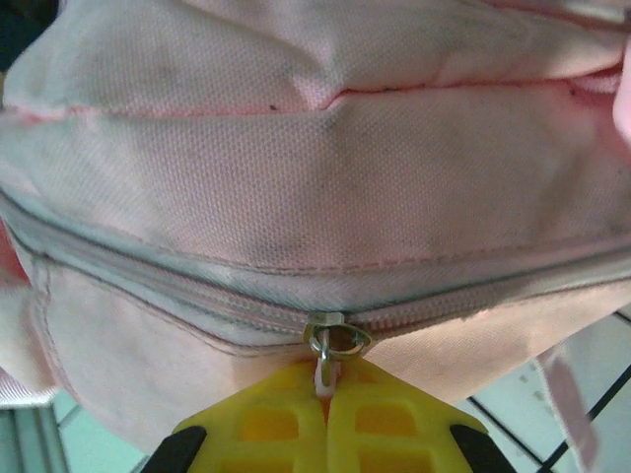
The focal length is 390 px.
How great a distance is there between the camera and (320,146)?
0.247ft

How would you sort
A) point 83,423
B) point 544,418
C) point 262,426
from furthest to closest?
point 83,423, point 544,418, point 262,426

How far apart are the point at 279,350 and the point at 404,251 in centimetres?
3.5

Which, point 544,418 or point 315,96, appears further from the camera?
point 544,418

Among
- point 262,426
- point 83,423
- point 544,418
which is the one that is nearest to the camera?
point 262,426

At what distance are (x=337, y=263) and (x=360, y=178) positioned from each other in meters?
0.02

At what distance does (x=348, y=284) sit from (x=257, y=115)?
0.04m

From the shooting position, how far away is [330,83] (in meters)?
0.08

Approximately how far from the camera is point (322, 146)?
7.5 cm

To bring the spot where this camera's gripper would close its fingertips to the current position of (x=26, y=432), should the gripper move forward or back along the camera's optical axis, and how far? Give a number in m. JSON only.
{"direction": "forward", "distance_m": 0.302}

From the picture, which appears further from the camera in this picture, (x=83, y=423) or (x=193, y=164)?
(x=83, y=423)

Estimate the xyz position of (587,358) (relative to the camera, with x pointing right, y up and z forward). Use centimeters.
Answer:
(16.5, -7.1, 23.4)

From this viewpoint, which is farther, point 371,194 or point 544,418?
point 544,418

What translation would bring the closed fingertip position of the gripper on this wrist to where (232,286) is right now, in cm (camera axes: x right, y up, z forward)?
(-2.0, 2.5, -1.1)

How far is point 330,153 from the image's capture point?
0.249 feet

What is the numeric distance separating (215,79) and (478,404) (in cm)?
25.2

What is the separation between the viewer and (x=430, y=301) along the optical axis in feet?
0.27

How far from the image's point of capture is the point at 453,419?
0.06 m

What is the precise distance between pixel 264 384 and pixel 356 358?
0.02 meters

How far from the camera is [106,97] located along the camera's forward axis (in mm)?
77

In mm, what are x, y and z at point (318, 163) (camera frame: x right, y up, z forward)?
(1, 15, 75)

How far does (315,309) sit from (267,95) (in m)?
0.04

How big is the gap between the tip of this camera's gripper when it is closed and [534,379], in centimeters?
20.6

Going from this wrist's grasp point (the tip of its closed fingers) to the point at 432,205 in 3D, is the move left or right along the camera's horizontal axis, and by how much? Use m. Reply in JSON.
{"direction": "right", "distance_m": 0.023}

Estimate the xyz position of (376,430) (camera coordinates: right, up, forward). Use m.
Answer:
(0.011, -0.034, 0.070)

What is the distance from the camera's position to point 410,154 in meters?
0.08

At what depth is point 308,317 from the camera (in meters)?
0.08
